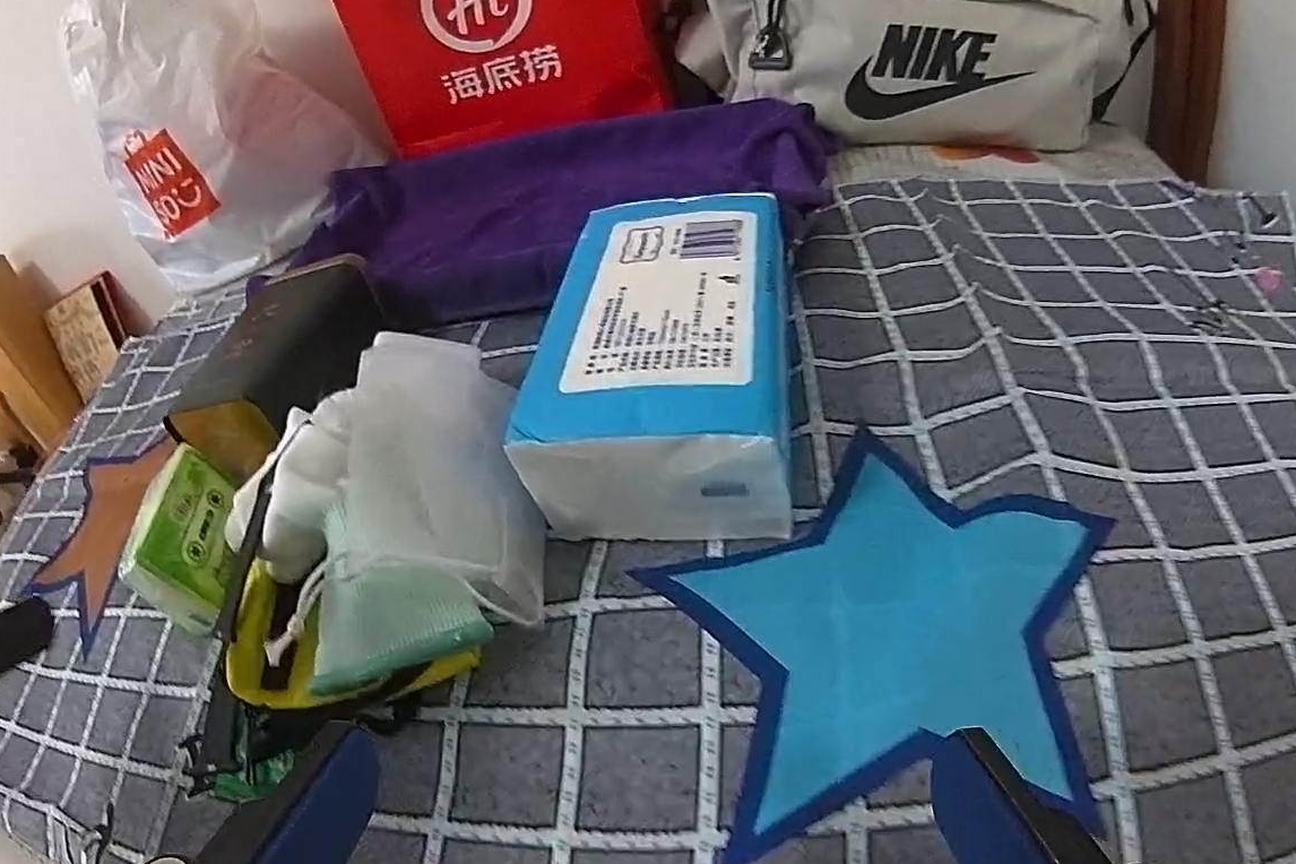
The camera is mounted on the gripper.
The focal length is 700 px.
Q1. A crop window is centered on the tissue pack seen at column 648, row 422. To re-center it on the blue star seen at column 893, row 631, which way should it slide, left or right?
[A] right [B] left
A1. [A] right

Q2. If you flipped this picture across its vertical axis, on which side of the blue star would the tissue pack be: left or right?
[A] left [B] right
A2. [B] right

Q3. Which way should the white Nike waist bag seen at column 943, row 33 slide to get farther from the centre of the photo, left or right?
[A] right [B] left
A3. [A] right

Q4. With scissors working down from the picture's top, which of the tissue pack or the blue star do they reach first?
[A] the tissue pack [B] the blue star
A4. [A] the tissue pack

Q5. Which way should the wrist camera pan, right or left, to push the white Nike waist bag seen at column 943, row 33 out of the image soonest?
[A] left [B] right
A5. [A] left

